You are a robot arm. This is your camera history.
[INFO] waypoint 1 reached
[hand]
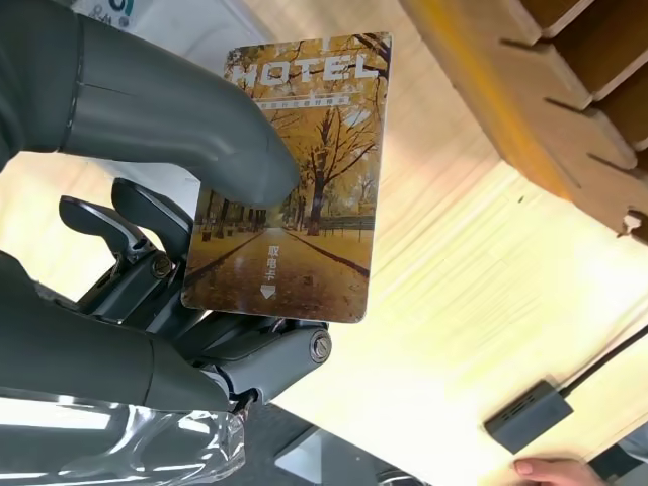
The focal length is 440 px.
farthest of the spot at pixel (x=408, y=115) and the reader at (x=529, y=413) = the reader at (x=529, y=413)
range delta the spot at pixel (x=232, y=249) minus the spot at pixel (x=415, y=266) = -151 mm
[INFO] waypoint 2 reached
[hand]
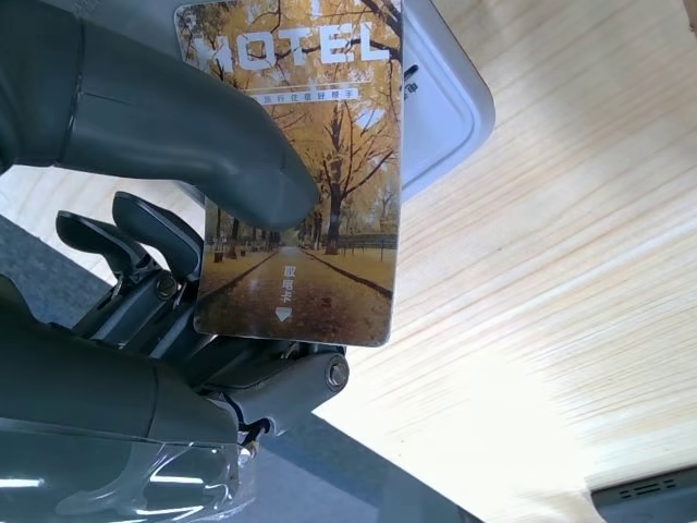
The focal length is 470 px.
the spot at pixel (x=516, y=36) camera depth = 146 mm
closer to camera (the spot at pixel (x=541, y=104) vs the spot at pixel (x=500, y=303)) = the spot at pixel (x=541, y=104)
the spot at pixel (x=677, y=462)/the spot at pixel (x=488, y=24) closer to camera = the spot at pixel (x=488, y=24)
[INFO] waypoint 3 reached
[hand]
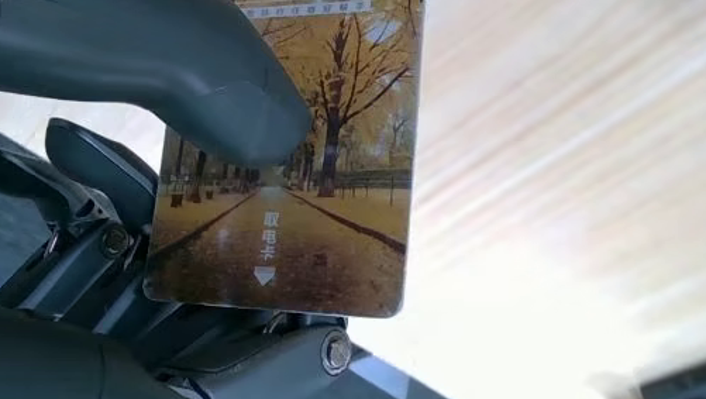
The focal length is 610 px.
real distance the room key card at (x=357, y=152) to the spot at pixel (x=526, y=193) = 137 mm
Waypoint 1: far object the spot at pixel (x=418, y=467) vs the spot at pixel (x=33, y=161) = the spot at pixel (x=418, y=467)
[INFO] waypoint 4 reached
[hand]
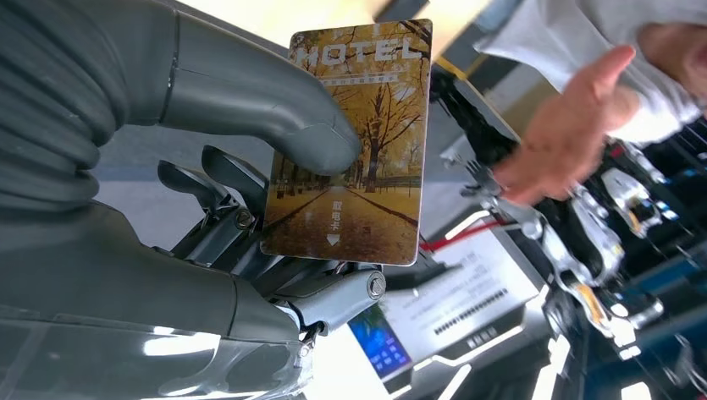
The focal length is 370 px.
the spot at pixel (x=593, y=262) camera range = 1647 mm
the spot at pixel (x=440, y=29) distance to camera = 558 mm
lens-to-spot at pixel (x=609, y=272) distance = 1670 mm
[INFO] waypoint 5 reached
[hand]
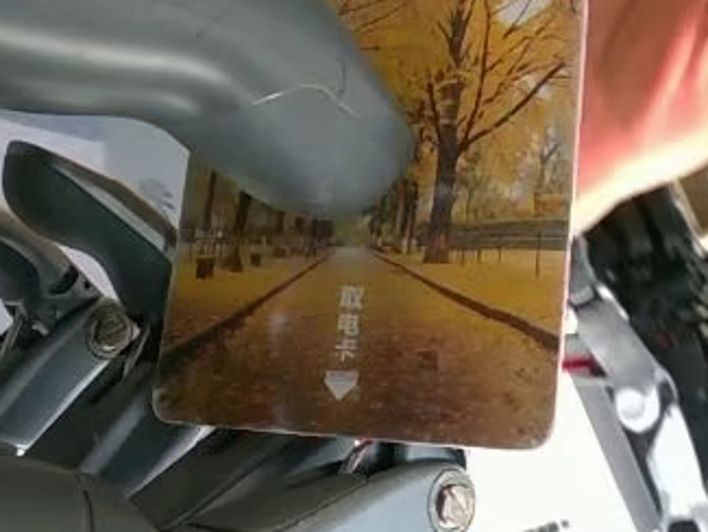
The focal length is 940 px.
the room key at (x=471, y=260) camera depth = 120 mm
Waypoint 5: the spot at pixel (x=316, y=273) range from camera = 127 mm
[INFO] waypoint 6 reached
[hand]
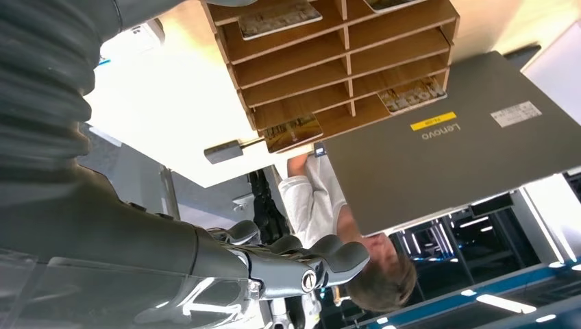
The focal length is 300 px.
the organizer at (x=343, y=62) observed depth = 263 mm
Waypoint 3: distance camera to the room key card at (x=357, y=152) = 123 mm
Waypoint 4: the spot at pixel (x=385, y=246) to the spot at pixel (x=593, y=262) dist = 1889 mm
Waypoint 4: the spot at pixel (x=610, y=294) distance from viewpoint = 1761 mm
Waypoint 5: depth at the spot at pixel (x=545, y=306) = 117 mm
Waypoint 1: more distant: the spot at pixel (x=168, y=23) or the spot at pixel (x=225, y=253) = the spot at pixel (x=168, y=23)
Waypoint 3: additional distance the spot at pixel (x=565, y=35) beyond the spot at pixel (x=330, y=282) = 79 mm
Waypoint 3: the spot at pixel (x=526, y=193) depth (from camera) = 243 mm
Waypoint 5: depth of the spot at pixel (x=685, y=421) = 1803 mm
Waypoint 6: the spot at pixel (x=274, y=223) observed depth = 2115 mm
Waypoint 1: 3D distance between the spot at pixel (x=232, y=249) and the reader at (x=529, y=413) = 346 mm
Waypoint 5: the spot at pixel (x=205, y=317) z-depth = 133 mm
